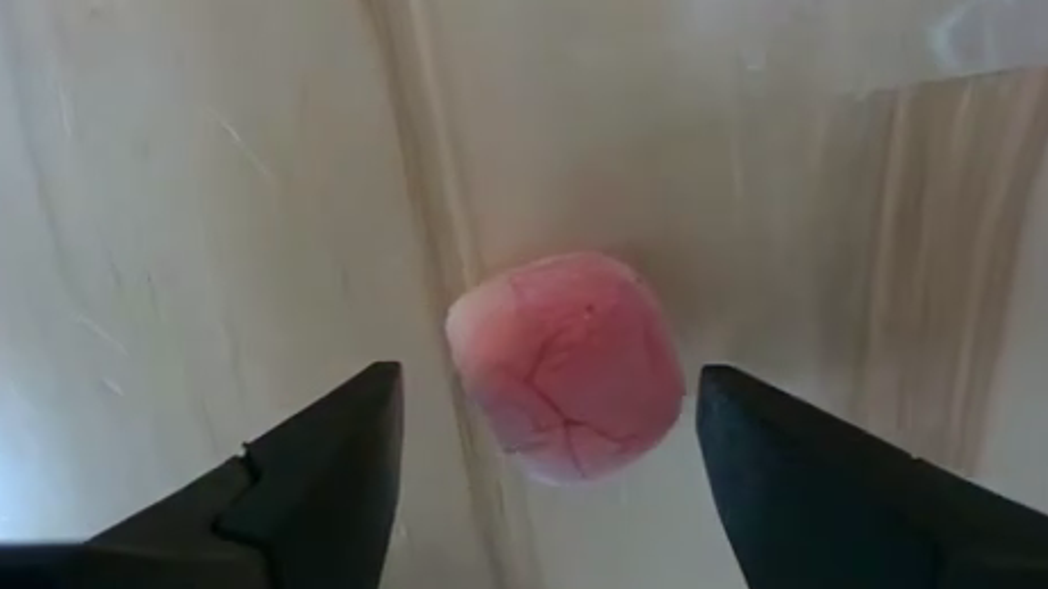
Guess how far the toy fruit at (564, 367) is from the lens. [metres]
roughly 0.092m
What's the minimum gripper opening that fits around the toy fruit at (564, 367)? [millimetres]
roughly 27mm
